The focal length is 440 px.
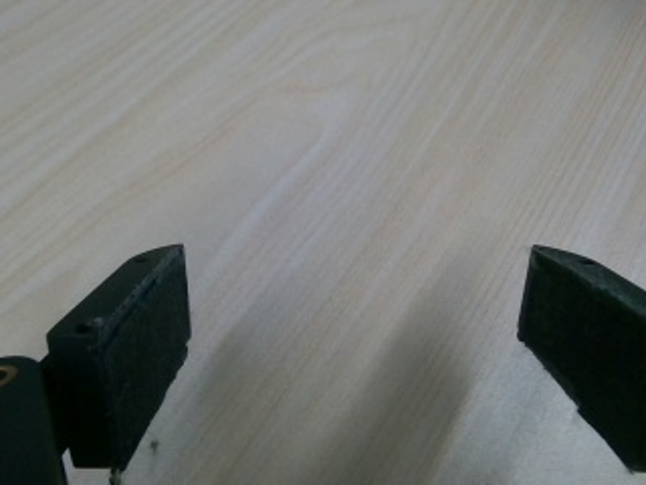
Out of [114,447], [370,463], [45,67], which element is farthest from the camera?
[45,67]

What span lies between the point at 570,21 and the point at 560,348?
6.17 inches

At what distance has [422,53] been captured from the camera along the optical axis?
16.8 cm

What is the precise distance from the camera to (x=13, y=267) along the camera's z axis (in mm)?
125

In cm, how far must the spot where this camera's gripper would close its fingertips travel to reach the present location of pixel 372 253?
2.0

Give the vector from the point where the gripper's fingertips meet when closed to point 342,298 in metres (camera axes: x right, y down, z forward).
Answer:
(-0.003, 0.008, 0.012)

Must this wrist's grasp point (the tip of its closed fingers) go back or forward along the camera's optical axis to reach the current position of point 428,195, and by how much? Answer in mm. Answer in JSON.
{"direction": "forward", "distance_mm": 28}

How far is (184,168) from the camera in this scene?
14.2 centimetres

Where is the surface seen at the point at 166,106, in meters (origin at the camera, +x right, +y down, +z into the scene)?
(-0.055, -0.048, 0.153)

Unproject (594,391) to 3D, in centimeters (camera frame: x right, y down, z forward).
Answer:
(4.7, 2.6, 7.6)

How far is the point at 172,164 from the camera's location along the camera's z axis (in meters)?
0.14

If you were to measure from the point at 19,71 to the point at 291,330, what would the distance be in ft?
0.46

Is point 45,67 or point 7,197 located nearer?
point 7,197

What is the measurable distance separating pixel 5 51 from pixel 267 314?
0.471 ft

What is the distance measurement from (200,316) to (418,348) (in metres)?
0.06

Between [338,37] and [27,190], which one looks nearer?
[27,190]

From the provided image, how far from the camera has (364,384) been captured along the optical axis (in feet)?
0.38

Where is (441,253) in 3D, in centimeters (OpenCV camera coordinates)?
(3.6, 0.3, 13.3)

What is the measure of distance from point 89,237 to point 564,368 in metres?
0.13

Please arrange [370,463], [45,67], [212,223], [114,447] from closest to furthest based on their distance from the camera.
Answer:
[114,447] → [370,463] → [212,223] → [45,67]

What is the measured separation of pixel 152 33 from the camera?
0.551 ft

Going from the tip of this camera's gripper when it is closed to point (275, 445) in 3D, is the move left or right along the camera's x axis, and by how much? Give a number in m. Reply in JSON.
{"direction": "left", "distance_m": 0.020}

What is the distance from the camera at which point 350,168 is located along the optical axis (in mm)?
145

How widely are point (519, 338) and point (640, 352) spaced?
0.04m

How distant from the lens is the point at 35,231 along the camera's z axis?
0.13 meters

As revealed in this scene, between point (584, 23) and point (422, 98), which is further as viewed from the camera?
point (584, 23)

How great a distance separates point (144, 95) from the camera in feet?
0.51
